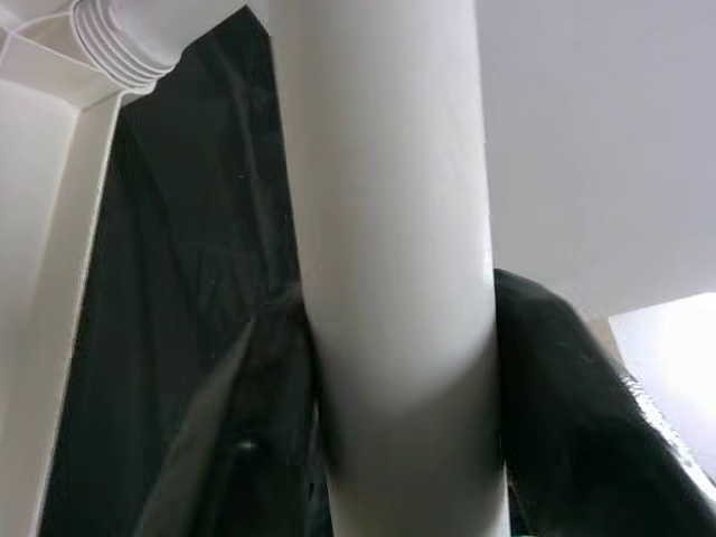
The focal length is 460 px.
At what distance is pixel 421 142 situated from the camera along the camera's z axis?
65 mm

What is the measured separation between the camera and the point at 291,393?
6.1 cm

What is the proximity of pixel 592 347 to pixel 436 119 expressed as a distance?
0.039 meters

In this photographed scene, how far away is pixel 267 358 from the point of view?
64 mm

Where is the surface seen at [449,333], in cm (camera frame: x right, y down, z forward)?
(1.3, 1.0, 6.6)

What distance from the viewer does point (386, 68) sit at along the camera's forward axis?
0.065 m

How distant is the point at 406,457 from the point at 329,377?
0.017 meters

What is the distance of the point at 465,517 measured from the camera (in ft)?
0.242

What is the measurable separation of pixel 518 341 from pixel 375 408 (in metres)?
0.024

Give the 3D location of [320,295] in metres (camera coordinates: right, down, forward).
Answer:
(-0.006, 0.004, 0.072)

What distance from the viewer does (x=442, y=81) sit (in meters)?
0.066

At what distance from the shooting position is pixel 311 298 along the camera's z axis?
74 mm

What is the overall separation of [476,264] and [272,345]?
1.28 inches

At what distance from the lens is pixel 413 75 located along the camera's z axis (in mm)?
65

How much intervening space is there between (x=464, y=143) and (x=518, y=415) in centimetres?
4.1

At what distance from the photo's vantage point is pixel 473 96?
6.9 cm

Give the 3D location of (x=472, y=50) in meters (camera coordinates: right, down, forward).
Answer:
(0.017, -0.033, 0.069)

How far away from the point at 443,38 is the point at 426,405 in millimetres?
53
